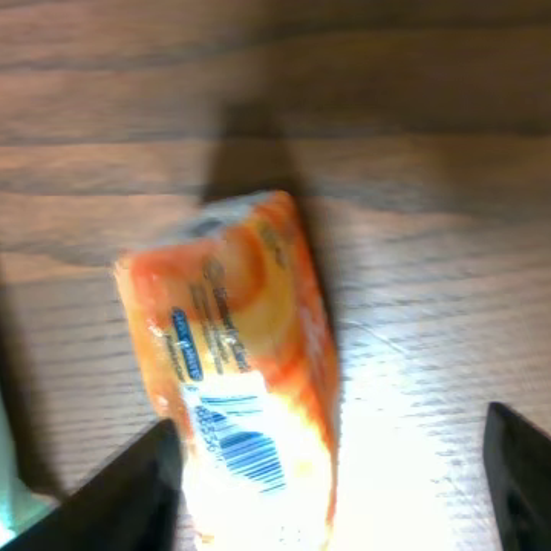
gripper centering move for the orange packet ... 2 cm to the left, 3 cm up
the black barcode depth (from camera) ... 9 cm
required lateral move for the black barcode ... Left
